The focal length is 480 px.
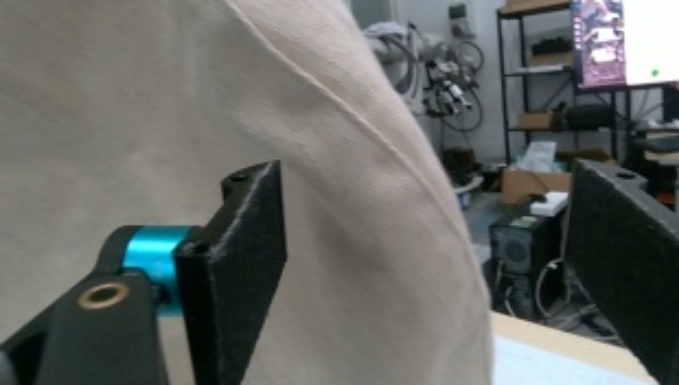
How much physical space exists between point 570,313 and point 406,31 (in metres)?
2.284

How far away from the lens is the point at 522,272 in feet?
5.523

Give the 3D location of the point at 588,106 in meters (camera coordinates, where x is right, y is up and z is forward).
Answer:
(1.600, 0.556, 2.923)

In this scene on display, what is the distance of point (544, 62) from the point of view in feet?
10.267

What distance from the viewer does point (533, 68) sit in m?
3.031

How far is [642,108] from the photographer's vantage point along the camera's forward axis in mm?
2751

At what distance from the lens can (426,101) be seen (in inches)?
125.48

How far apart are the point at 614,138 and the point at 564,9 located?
90.0cm

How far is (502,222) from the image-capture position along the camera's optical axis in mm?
1737

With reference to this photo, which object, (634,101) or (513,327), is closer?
(513,327)

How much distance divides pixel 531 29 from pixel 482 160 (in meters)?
1.019

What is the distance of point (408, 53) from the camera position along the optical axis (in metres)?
3.258

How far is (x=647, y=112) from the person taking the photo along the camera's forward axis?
2.732 metres

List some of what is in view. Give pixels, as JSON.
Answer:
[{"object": "bag", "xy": [132, 79]}]

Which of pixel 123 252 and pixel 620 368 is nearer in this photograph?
pixel 123 252

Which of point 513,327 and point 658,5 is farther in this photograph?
point 658,5

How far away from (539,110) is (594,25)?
5.926 ft

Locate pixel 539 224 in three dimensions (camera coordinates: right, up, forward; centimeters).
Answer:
(72.1, -11.4, 166.2)
